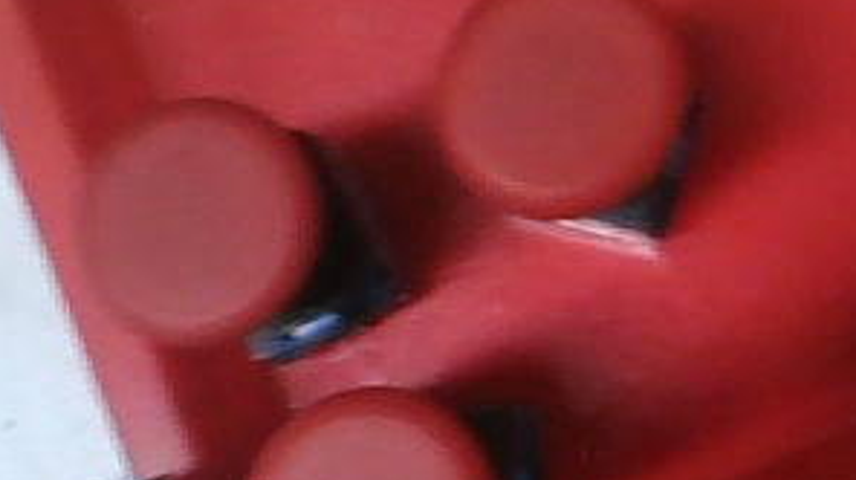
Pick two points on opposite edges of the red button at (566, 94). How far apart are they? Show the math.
Physical span ~ 3.7 cm
Edges: (457, 40), (669, 146)
Span in pixels = sqrt((669 - 457)**2 + (146 - 40)**2) = 237 px
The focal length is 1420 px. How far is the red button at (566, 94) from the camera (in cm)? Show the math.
Depth = focal length * physical span / span in pixels = 1420 * 3.7 / 237 = 22.2 cm
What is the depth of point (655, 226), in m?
0.269
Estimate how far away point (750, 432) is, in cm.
28.1
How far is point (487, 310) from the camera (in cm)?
28.9
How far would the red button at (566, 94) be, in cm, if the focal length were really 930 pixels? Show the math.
Depth = focal length * physical span / span in pixels = 930 * 3.7 / 237 = 14.5 cm
